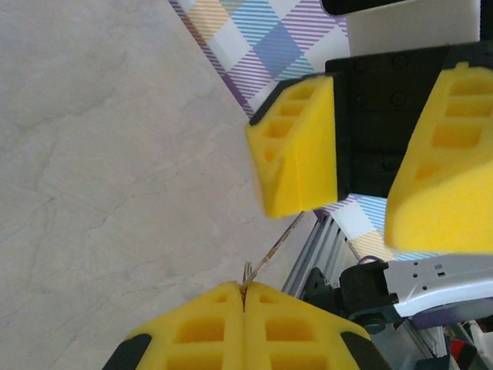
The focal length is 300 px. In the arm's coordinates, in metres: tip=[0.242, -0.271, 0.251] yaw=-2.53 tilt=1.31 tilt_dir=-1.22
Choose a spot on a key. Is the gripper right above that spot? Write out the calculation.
Key: at (270, 250)
Where the gripper would land: (244, 300)
Error right in the picture ≈ 0.270 m
Error up in the picture ≈ 0.225 m
Picture right, in the arm's axes = (cos(yaw), sin(yaw)) = (cos(-2.53), sin(-2.53)) = (-0.819, -0.574)
Picture up, in the arm's axes = (-sin(yaw), cos(yaw)) = (0.574, -0.819)
Move = error right × picture right + error up × picture up = 0.270 × (-0.819, -0.574) + 0.225 × (0.574, -0.819) = (-0.092, -0.339) m
Target = tip + move = (0.242, -0.271) + (-0.092, -0.339) = (0.150, -0.610) m
Distance to move = √((-0.092)² + (-0.339)²) = 0.351 m
Lined up (within 0.02 m)? 0.351 ≥ 0.02, so no
